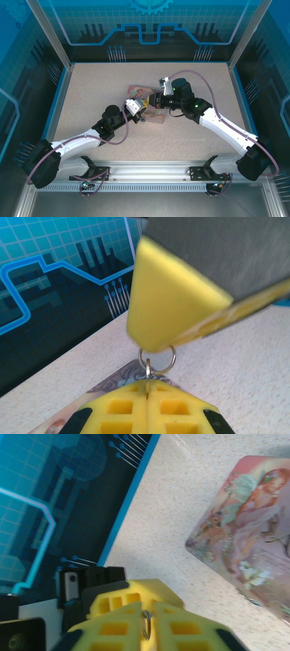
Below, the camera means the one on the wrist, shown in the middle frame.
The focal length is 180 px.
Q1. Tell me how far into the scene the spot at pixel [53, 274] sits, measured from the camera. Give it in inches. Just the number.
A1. 21.0

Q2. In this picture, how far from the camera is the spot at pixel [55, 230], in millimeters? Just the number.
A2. 516

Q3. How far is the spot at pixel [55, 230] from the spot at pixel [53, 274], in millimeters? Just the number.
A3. 127

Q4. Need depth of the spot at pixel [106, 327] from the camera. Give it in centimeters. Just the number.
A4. 66.4

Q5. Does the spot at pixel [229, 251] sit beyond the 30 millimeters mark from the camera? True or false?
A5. True.

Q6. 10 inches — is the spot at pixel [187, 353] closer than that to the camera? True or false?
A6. False.

